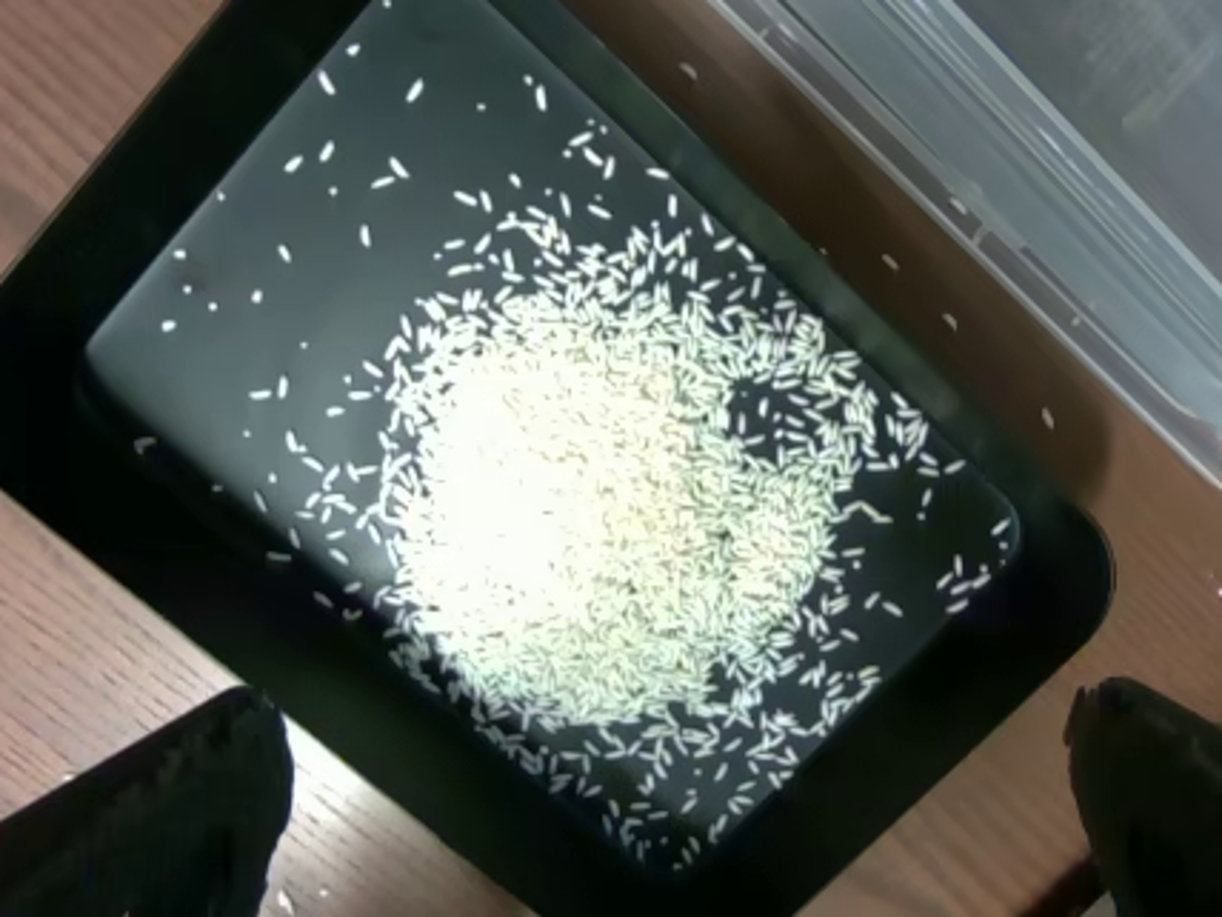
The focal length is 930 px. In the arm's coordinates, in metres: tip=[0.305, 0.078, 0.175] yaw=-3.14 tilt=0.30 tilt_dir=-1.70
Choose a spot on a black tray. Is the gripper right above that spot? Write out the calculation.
Black tray: at (41, 429)
Spot straight below the gripper: (642, 423)
Error right in the picture ~ -0.169 m
Error up in the picture ~ -0.002 m
Picture right, in the arm's axes = (cos(yaw), sin(yaw)) = (cos(-3.14), sin(-3.14)) = (-1.000, -0.002)
Picture up, in the arm's axes = (-sin(yaw), cos(yaw)) = (0.002, -1.000)
Move = error right * picture right + error up * picture up = -0.169 * (-1.000, -0.002) + (-0.002) * (0.002, -1.000) = (0.169, 0.002) m
New position = tip + move = (0.305, 0.078) + (0.169, 0.002) = (0.474, 0.080) m
Length of the move = sqrt(0.169**2 + 0.002**2) = 0.169 m
Lined up (within 0.02 m)? 0.169 >= 0.02, so no
